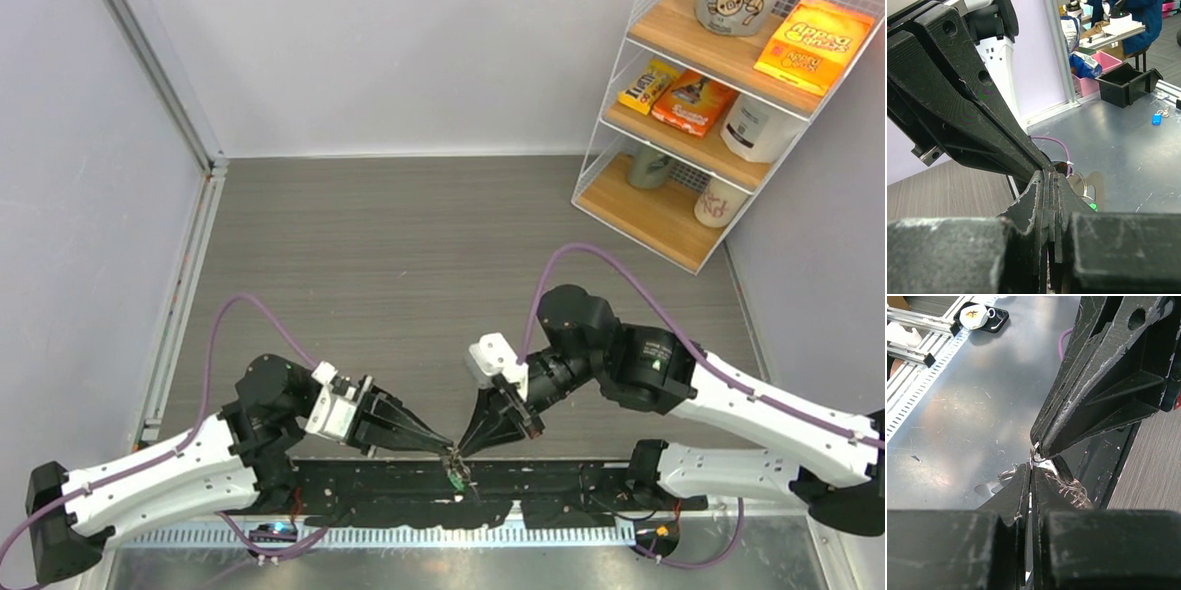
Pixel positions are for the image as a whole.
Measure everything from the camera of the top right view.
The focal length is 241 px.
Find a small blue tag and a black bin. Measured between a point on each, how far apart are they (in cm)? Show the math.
Small blue tag: pixel (1156, 118), depth ≈ 64.7 cm
Black bin: pixel (1128, 83), depth ≈ 69.0 cm
Difference across the image ≈ 12.6 cm
Depth difference = 69.0 − 64.7 = 4.3 cm
Straight-line distance = √(difference across the image² + depth difference²) = √(12.6² + 4.3²) = 13.3 cm
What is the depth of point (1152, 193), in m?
0.477
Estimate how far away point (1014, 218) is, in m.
0.076
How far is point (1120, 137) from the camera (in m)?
0.637
